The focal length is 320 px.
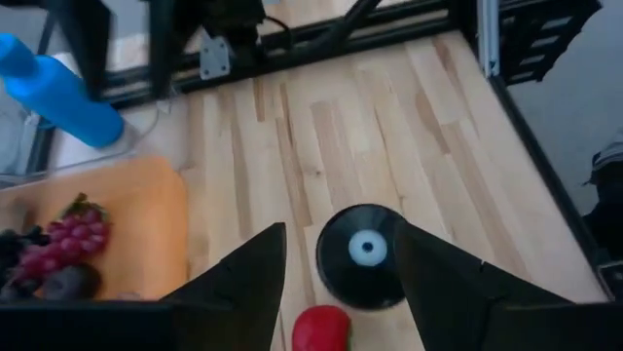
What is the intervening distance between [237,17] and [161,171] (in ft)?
0.781

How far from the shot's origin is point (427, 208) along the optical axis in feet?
1.347

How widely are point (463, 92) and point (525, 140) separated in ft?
0.368

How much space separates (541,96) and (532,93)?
0.116 ft

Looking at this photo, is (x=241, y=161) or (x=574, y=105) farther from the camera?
(x=574, y=105)

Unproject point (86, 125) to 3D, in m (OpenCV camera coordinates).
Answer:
(-0.345, -0.080, 0.471)

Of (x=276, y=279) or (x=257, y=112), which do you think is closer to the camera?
(x=276, y=279)

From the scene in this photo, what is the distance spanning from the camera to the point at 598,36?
1.393 metres

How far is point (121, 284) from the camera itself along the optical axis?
1.364 feet

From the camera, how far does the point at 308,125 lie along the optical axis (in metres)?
0.488

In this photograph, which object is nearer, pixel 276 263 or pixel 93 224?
pixel 276 263

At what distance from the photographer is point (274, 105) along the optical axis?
512mm

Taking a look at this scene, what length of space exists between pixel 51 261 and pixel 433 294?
1.586 feet

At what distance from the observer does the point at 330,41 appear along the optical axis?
1.674 feet

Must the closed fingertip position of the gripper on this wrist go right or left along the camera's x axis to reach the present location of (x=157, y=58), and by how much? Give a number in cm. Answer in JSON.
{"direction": "left", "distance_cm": 9.7}

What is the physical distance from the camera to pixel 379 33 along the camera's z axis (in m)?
0.527

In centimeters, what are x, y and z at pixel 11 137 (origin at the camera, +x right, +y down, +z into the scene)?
(-44.3, -5.9, 45.6)

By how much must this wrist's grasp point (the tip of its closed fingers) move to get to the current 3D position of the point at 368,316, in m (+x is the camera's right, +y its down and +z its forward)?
(0.053, 0.141, 0.256)

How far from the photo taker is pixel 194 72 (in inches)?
21.35

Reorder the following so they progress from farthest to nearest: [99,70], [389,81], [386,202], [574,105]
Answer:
[574,105] > [389,81] > [386,202] > [99,70]

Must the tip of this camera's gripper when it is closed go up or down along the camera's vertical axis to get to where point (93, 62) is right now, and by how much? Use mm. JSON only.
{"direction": "up", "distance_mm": 84}

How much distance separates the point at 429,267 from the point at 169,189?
1.294 feet

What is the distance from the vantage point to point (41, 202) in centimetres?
45.3

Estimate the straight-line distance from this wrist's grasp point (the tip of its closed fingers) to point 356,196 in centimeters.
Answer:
32.4

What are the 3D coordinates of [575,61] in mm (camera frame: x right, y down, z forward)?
(1140, -506, 1358)

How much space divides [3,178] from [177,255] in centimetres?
26.5

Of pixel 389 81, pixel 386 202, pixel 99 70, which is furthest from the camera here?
pixel 389 81
